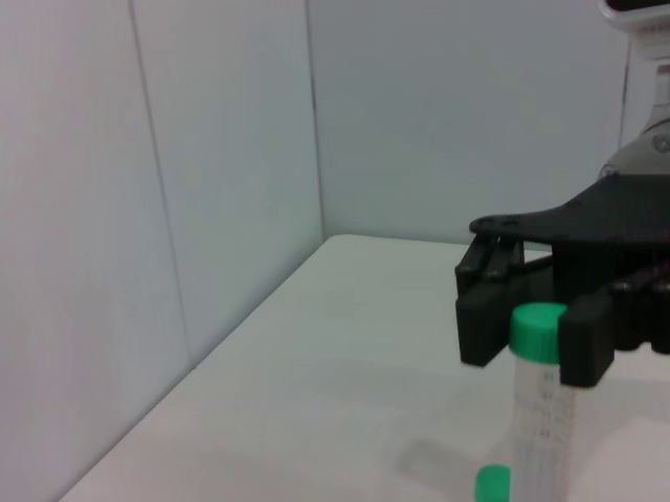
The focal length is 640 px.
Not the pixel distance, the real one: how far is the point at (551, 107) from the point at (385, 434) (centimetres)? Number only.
48.7
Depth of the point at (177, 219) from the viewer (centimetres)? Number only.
57.6
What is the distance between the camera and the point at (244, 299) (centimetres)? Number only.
71.7
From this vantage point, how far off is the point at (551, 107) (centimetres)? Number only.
79.3
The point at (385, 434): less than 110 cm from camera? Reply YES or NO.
YES.
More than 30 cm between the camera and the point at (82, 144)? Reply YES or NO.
YES.
